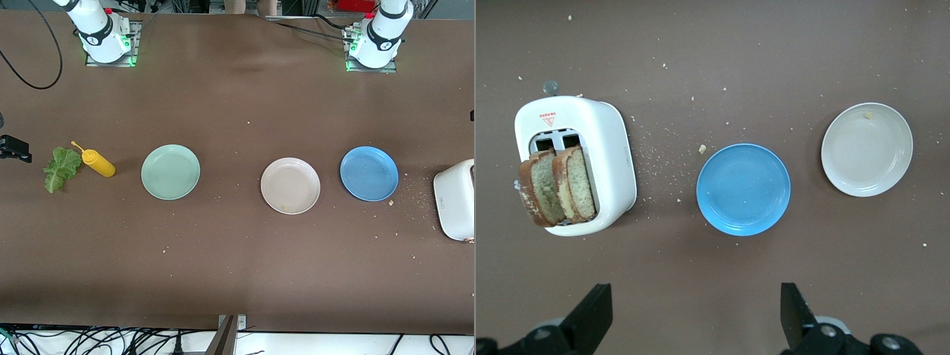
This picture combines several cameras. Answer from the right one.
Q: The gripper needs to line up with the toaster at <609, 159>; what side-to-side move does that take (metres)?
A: 0.162 m to the left
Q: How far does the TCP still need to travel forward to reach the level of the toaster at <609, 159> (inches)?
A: 12.1 in
